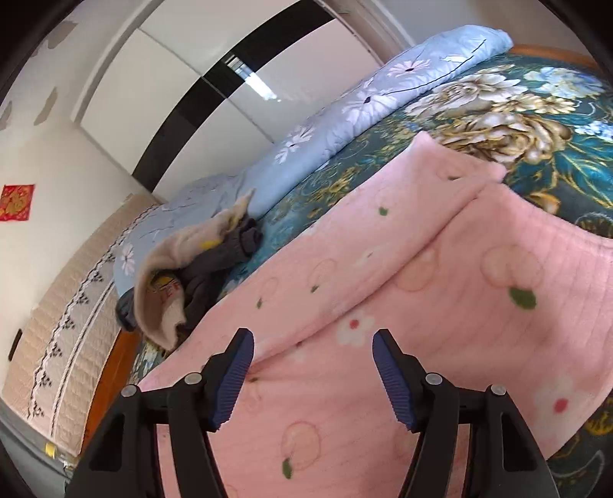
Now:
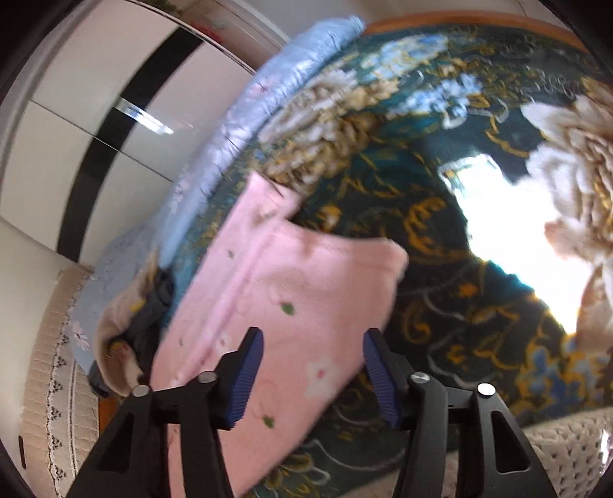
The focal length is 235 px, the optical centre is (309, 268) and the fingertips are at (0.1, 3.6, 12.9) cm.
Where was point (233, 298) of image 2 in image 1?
[394, 265]
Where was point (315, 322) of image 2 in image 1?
[565, 326]
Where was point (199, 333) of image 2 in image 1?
[300, 301]
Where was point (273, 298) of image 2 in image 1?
[494, 277]
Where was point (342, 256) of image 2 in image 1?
[593, 252]
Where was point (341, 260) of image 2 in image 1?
[592, 255]
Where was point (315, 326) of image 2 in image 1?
[565, 332]
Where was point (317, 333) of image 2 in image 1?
[567, 343]
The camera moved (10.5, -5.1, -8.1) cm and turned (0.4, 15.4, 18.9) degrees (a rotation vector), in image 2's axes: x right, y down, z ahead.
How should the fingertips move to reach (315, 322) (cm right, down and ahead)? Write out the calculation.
Match in image 1: (565, 326)
Lens distortion: too large to triangulate
Depth by eye ≈ 18.3 cm
Right of the camera = (x − centre x) × depth / focal length = (315 − 309) × 18.3 / 235 = 0.5 cm
Down from the camera = (y − centre y) × depth / focal length = (322 − 268) × 18.3 / 235 = 4.2 cm
Offset = (right, down, depth) − fingertips = (0.5, 4.2, 18.3) − (0.1, 3.6, 12.9) = (0.4, 0.6, 5.4) cm
Between the fingers? no
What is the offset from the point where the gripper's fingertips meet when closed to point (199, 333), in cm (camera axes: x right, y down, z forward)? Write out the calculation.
Match in image 1: (300, 301)
Lens distortion: too large to triangulate
Depth by eye ≈ 31.6 cm
Right of the camera ≈ -16.7 cm
Down from the camera ≈ 9.8 cm
Offset = (right, down, depth) − fingertips = (-16.7, 9.8, 31.6) − (0.1, 3.6, 12.9) = (-16.8, 6.2, 18.7) cm
Between the fingers? no
